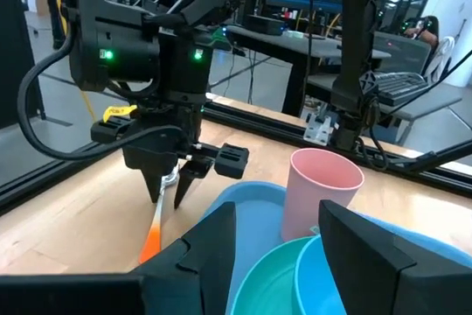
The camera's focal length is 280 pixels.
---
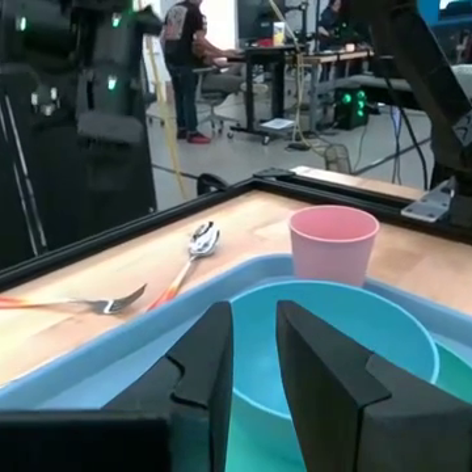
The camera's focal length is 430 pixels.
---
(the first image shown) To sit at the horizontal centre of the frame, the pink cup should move left.
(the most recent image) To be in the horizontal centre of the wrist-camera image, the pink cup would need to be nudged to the left.
